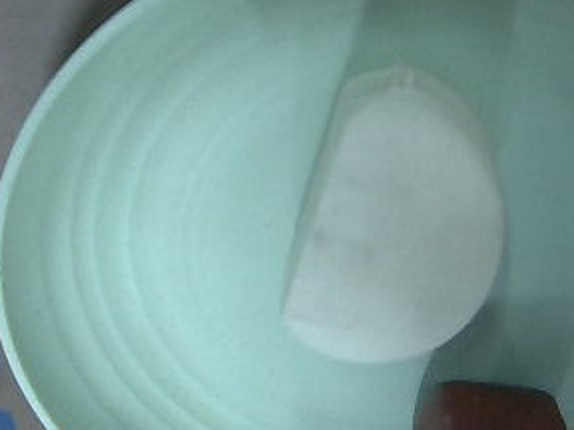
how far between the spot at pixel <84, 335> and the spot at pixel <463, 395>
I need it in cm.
9.9 cm
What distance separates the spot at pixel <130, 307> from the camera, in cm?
24.6 cm
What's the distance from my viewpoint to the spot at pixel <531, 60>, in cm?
20.7 cm
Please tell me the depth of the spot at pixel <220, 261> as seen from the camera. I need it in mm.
241 mm
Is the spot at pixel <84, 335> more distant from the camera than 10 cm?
yes
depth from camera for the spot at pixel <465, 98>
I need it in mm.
212 mm
